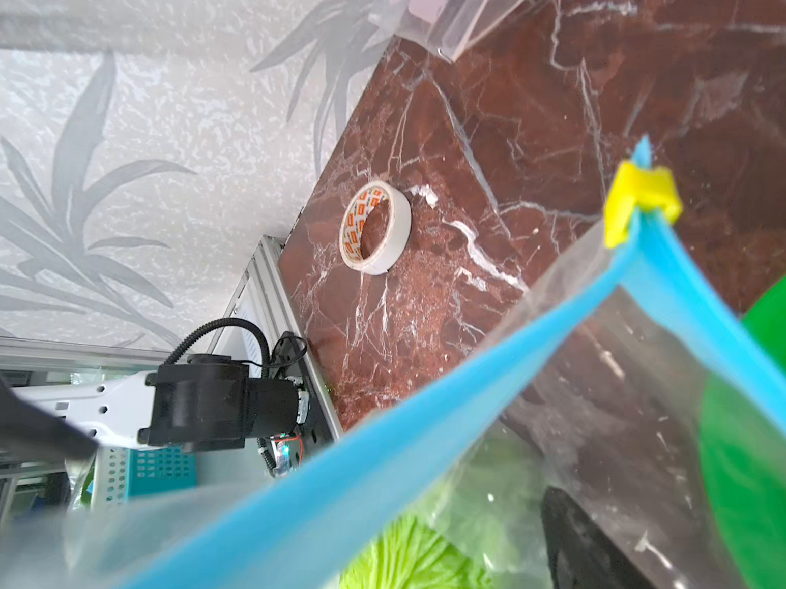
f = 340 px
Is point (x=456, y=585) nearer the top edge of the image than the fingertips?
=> No.
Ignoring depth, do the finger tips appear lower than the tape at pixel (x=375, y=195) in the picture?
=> Yes.
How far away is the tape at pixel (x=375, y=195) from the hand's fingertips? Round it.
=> My estimate: 0.34 metres.
